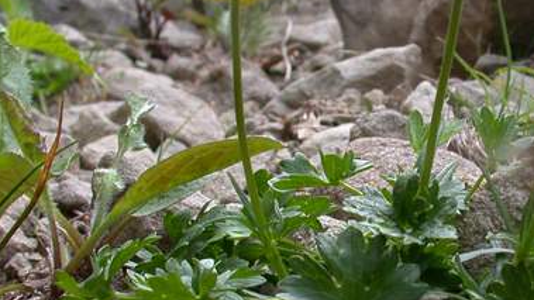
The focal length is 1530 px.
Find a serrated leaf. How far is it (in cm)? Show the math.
Location: (183, 172)
Edges: (104, 221), (267, 137)
Size in pixels = √((267 − 104)² + (221 − 137)²) = 183 px
True size ≈ 4.7 cm
Distance = focal length × true size ÷ size in pixels = 1530 × 4.7 ÷ 183 = 39.3 cm
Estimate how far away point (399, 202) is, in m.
0.369
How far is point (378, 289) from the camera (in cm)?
35.4
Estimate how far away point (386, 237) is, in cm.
36.6
